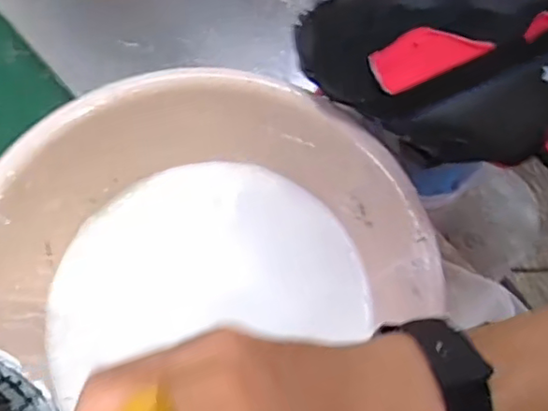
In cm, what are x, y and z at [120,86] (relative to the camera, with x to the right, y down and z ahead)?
(-10.9, -8.4, 44.5)

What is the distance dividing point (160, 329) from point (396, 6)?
320mm

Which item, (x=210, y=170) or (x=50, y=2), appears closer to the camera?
(x=210, y=170)

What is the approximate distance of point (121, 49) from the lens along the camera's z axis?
23.68 inches

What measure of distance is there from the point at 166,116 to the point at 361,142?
152 millimetres

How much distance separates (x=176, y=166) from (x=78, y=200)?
0.082 meters

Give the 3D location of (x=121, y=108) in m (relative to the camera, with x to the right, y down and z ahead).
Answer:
(-0.108, -0.069, 0.445)

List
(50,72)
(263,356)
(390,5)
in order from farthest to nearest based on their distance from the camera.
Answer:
(50,72), (390,5), (263,356)

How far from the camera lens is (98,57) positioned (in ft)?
1.965

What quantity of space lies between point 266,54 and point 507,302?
30.5 centimetres

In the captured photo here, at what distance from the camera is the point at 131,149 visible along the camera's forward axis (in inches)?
19.20

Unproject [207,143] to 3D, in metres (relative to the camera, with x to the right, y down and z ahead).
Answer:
(-0.054, -0.050, 0.508)

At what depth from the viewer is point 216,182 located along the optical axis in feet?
1.683

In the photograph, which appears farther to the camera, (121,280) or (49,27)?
(49,27)

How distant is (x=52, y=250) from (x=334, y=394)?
0.314m

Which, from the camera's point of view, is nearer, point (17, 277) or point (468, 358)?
point (468, 358)

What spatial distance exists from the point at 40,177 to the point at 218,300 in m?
0.168

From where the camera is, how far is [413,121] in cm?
35.7

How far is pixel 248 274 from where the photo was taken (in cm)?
51.1

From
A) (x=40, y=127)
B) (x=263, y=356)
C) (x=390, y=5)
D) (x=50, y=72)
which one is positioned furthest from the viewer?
(x=50, y=72)

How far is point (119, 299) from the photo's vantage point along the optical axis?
49.8 cm

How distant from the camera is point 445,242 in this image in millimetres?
521

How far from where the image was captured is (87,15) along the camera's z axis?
0.616 metres
